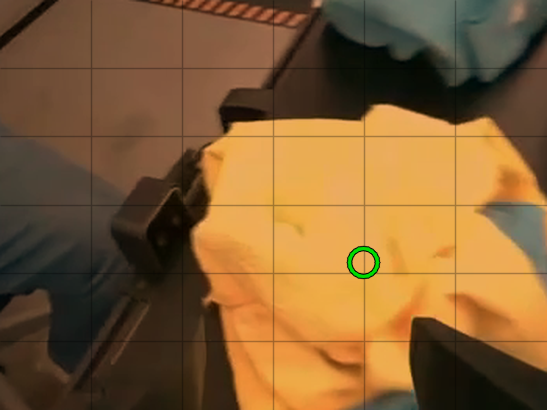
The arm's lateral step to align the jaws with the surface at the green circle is 3.7 cm right.
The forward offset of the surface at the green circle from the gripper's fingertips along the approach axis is 13.4 cm.
